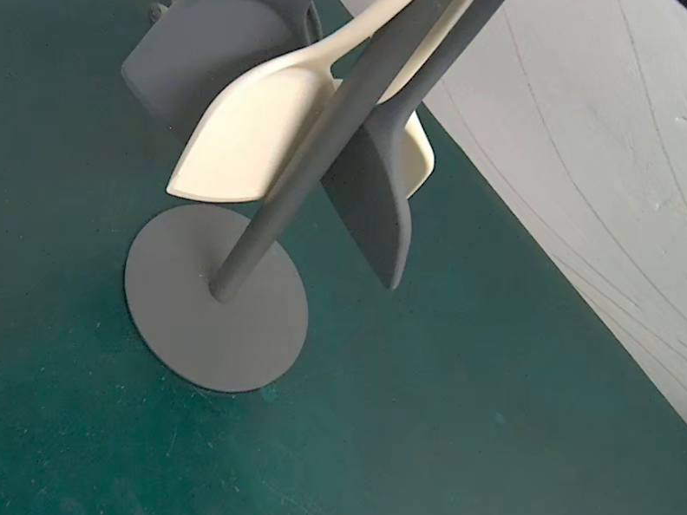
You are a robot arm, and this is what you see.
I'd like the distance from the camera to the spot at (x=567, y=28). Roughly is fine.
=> 61 centimeters
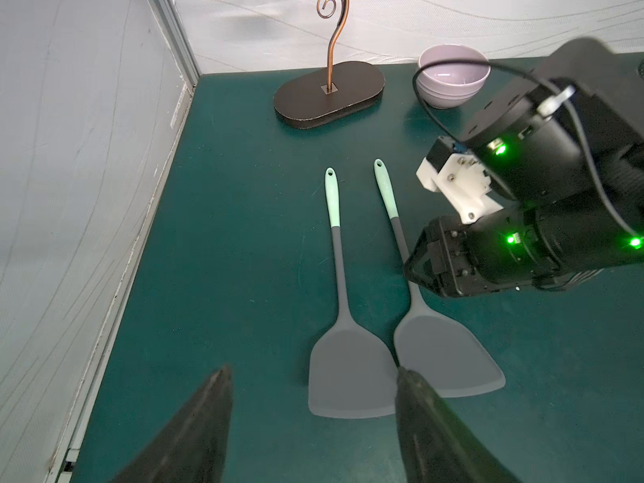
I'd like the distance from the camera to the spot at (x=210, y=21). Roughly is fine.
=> 47 centimeters
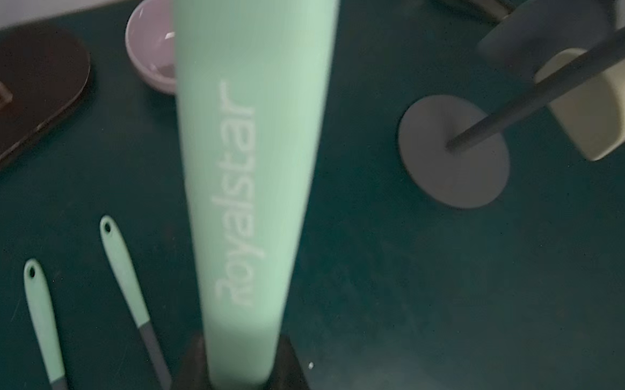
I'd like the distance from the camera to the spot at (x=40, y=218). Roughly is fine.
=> 33 centimeters
